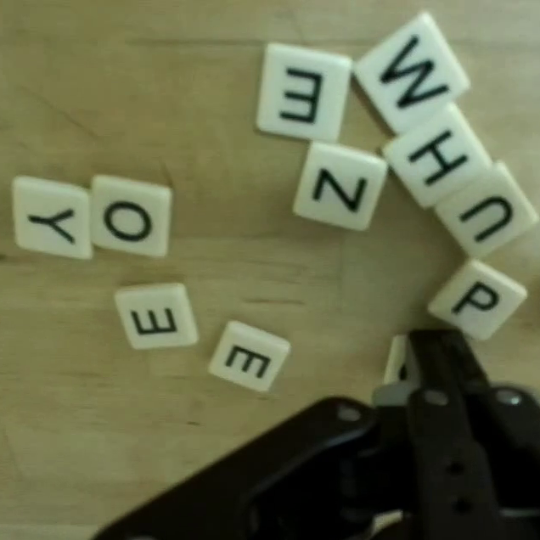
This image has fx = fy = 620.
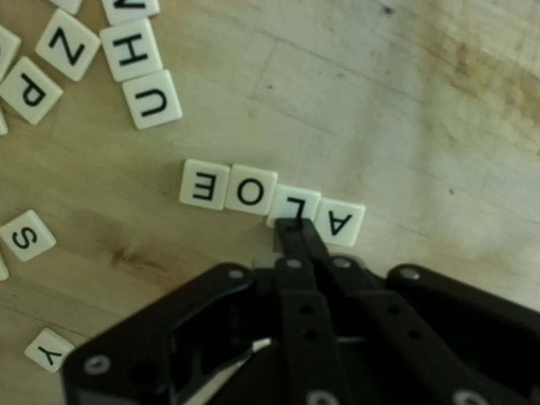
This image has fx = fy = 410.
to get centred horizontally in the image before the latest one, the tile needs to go left.
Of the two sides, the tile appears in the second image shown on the left.
